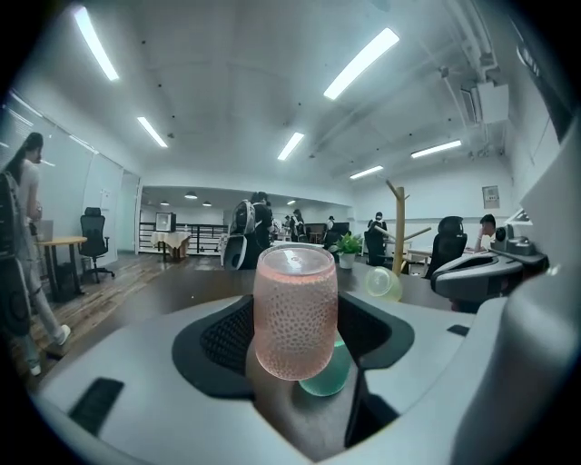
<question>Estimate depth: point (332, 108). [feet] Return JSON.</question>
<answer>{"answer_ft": 7.9}</answer>
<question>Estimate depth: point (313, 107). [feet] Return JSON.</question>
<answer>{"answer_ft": 8.0}</answer>
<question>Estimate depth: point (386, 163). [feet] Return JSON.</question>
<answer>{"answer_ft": 13.4}</answer>
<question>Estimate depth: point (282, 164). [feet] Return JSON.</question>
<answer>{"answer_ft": 15.9}</answer>
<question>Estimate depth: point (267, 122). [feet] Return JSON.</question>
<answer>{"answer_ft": 9.7}</answer>
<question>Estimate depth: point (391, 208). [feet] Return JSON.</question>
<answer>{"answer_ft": 14.9}</answer>
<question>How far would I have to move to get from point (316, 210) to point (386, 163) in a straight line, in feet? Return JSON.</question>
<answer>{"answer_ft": 11.5}</answer>
